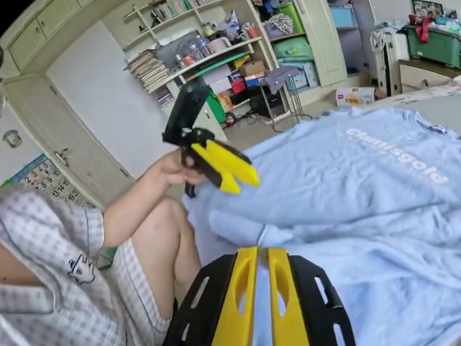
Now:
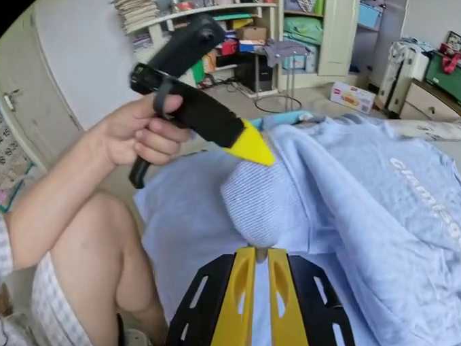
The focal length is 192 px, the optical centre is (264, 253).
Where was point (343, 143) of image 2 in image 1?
[308, 134]
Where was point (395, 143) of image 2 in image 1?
[357, 118]
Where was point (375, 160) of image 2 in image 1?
[332, 135]
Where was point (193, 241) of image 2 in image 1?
[210, 209]
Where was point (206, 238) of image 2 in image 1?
[216, 206]
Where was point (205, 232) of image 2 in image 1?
[216, 203]
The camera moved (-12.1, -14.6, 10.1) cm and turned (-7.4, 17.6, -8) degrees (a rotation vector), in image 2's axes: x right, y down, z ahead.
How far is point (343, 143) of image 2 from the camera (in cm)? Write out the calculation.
Match in image 1: (308, 134)
Lens distortion: too large to triangulate
Depth by eye ~ 31.8 cm
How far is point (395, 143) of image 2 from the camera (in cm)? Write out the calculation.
Match in image 1: (357, 118)
Lens distortion: too large to triangulate
Depth by eye ~ 33.6 cm
